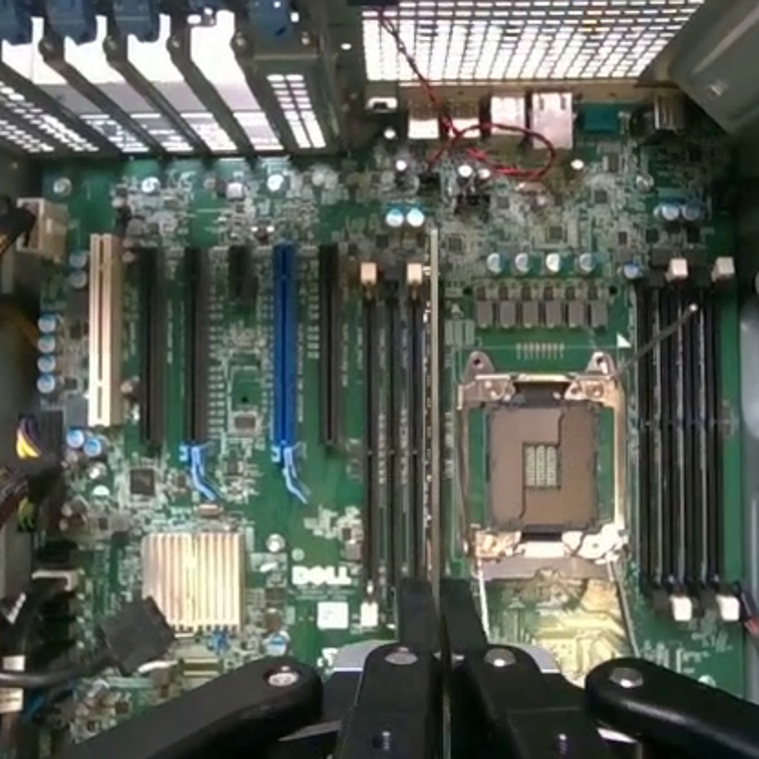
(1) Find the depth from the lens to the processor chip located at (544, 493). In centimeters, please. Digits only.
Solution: 32.6
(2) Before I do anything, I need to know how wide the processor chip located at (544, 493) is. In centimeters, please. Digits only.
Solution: 4.8
